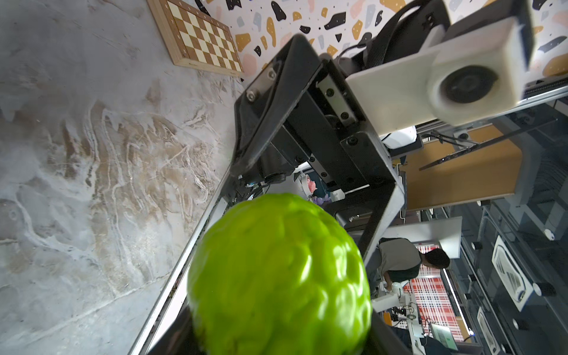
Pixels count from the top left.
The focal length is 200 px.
Estimate the distance from the camera to the surface at column 47, row 240. Tell me briefly. Answer: The depth is 21 cm.
Determine whether the surface at column 183, row 90 is positioned farther from the camera than the surface at column 477, row 148. Answer: no
Where along the depth axis is the surface at column 190, row 40, counting from the camera? Tell me briefly. Answer: 42 cm from the camera.
depth from camera for the surface at column 161, row 98
Use a full sentence. Answer: The camera is 36 cm from the surface at column 161, row 98.
Estimate how far from the lens the surface at column 422, row 66 is. Tell me briefly. Answer: I'd estimate 11 cm.
dist the surface at column 47, row 240 to the surface at column 477, row 148? Tell me briefly. Answer: 81 cm
